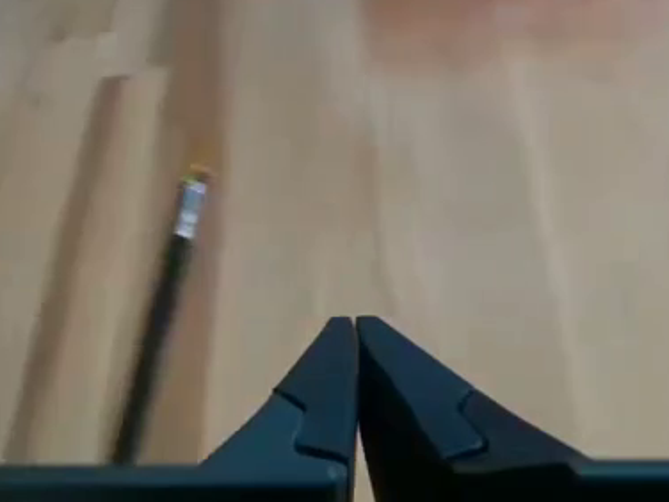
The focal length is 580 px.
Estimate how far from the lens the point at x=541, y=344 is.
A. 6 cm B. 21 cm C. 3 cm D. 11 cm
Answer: B. 21 cm
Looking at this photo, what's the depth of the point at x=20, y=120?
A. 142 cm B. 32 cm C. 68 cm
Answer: B. 32 cm
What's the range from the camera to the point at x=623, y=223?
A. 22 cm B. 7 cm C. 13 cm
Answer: A. 22 cm
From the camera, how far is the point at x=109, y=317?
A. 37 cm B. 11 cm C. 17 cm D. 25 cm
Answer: D. 25 cm
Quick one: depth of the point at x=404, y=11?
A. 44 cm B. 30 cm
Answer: B. 30 cm
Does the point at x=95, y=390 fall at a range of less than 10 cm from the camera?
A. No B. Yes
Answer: A. No
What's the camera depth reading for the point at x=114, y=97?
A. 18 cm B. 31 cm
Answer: B. 31 cm
